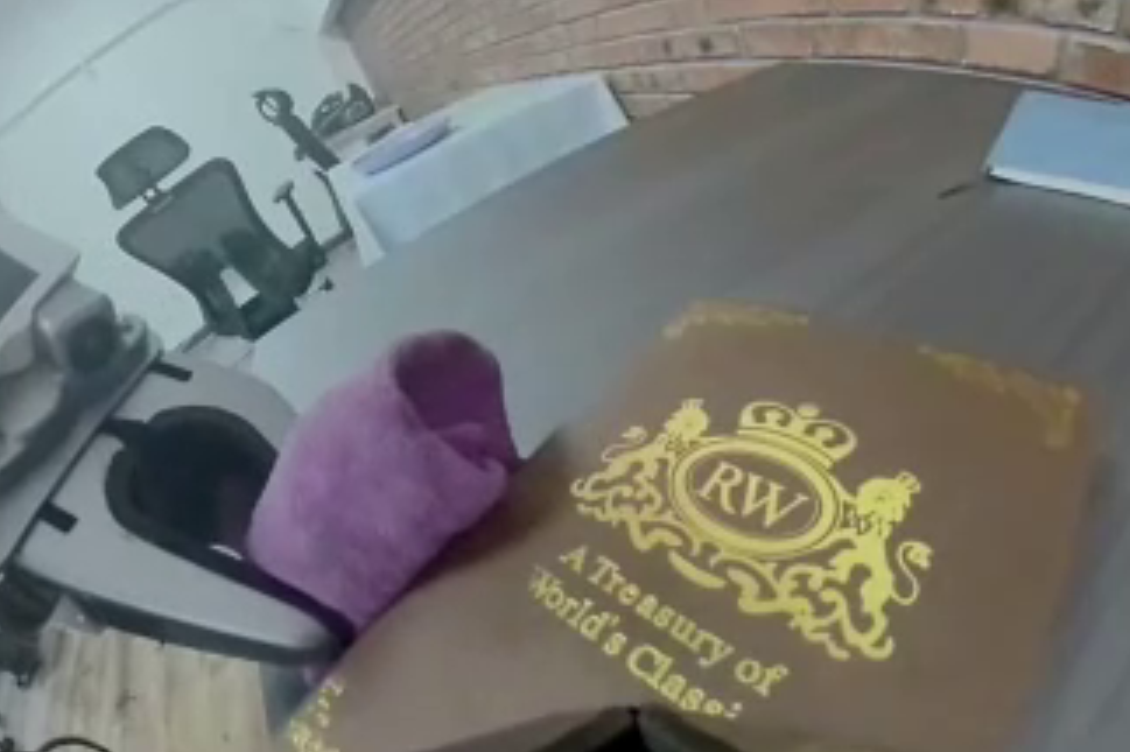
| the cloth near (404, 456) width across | 5.2 centimeters. |
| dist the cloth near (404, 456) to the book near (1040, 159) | 43.3 centimeters. |
